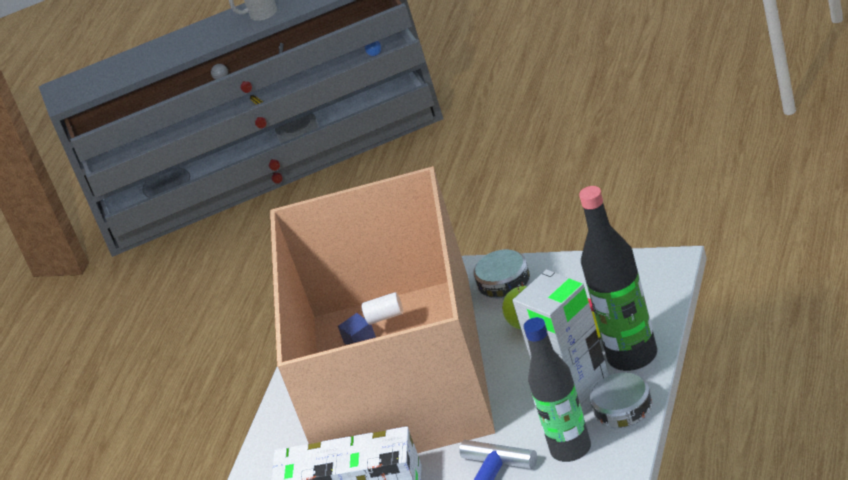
**How long would a straight line from the hammer seen at (496, 457) to the surface at (512, 288) be?
[A] 66 cm [B] 38 cm [C] 22 cm [D] 113 cm**
[B]

**What is the true 3D distance from the box seen at (566, 328) to the can seen at (501, 273)?
[A] 35 cm [B] 61 cm**
[A]

**The cube seen at (356, 330) to the surface at (418, 314), how far?
[A] 21 cm [B] 11 cm**
[B]

**Which one's nearer, the can seen at (501, 273) or the surface at (528, 321)?
[A] the can seen at (501, 273) [B] the surface at (528, 321)**
[B]

**Does the box seen at (566, 328) fall at a range of less than 120 cm from the camera?
[A] Yes [B] No**
[B]

**In this picture, how far from the camera is the hammer seen at (496, 457)?
[A] 581 cm [B] 287 cm**
[B]

